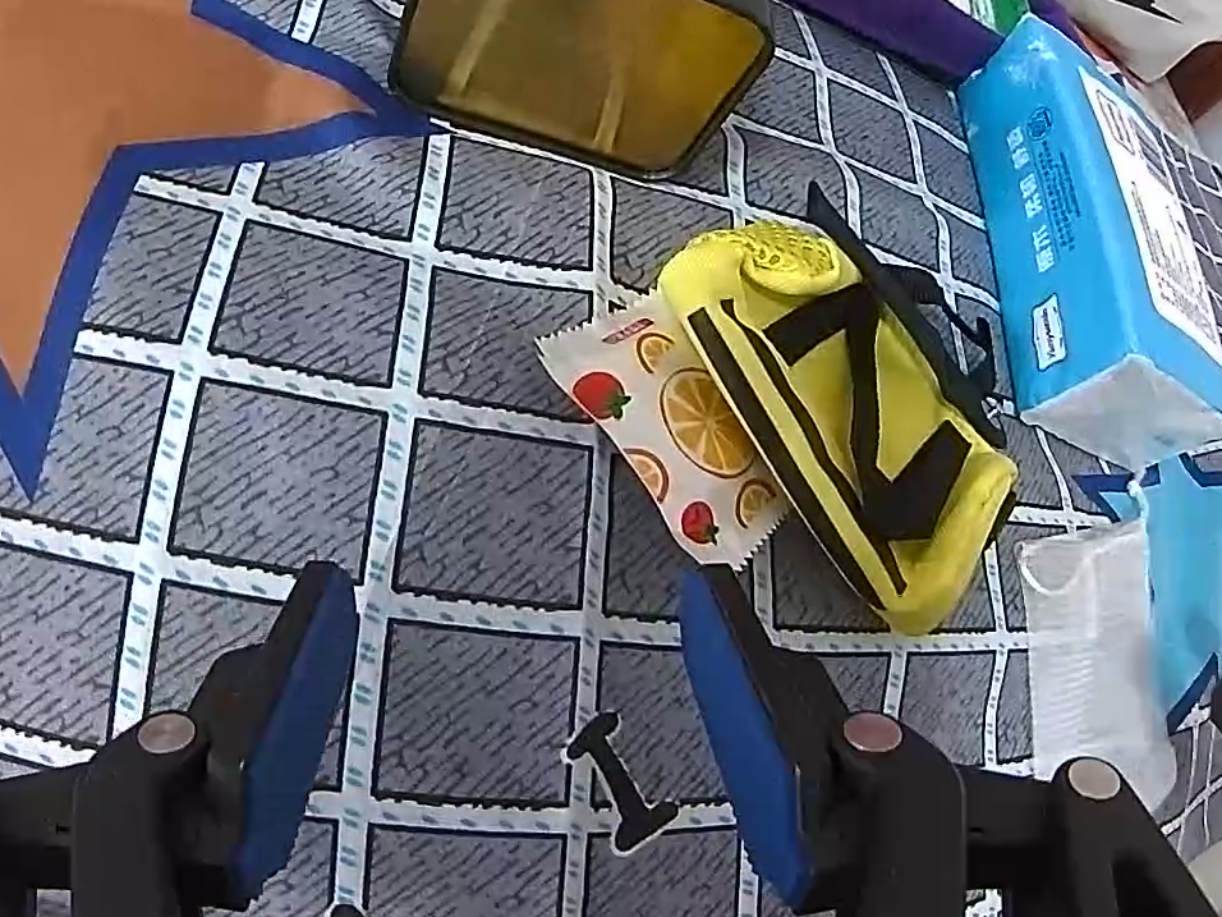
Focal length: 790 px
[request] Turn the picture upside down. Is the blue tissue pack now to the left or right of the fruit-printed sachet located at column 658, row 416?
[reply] left
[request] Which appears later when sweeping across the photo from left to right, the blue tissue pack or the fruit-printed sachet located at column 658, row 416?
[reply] the blue tissue pack
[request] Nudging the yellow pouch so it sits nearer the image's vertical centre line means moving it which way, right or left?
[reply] left
